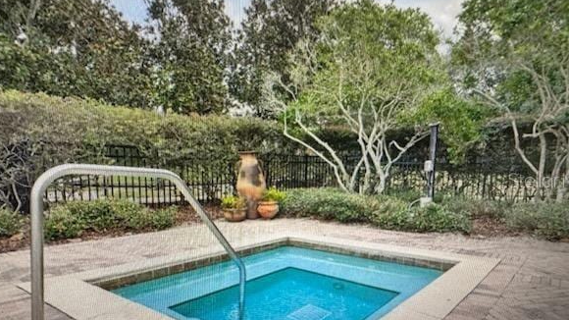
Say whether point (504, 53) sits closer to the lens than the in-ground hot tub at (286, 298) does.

yes

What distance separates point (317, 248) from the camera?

533.1cm

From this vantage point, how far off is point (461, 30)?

178.5cm

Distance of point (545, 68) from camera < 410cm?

yes

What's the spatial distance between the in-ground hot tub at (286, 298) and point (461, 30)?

313.7cm

